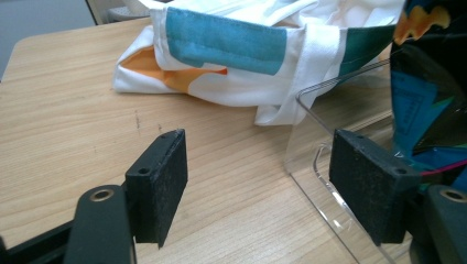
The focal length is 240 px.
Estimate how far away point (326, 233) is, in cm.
17.4
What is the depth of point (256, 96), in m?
0.22
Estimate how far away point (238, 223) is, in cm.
17.9
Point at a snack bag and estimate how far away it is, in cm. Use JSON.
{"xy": [429, 54], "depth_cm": 14.0}
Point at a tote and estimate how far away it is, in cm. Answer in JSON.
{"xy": [236, 52], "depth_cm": 17.2}
